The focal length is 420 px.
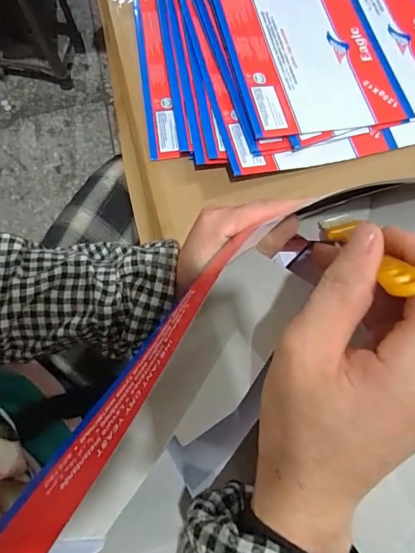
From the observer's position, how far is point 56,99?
1.360 meters

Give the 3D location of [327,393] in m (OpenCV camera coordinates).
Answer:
(0.044, 0.042, 0.157)

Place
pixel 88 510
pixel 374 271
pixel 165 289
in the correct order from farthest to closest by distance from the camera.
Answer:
pixel 165 289 > pixel 88 510 > pixel 374 271

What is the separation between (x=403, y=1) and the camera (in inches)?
21.13

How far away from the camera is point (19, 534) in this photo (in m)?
0.231

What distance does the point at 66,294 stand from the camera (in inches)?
11.95

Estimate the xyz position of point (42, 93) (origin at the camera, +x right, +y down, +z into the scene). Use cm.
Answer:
(-56.2, -63.1, 136.3)

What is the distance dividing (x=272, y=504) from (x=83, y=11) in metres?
1.741

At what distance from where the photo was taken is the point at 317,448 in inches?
6.23

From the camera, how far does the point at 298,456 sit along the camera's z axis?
16.4 cm

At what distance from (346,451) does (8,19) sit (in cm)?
172.3

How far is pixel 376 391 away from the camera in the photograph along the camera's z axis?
0.148 m

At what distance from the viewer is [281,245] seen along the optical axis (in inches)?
10.20

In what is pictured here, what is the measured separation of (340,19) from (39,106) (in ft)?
3.784

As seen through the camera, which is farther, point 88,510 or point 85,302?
point 85,302

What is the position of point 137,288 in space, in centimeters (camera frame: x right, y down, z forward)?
(-4.9, 0.6, 29.2)

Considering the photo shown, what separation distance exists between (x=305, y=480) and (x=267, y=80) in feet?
1.403

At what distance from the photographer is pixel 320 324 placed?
0.163 metres

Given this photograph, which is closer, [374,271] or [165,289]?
[374,271]

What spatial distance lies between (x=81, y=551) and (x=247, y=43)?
19.47 inches

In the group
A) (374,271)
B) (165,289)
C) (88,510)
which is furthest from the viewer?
(165,289)

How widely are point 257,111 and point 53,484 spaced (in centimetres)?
39.1

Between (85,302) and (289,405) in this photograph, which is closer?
(289,405)
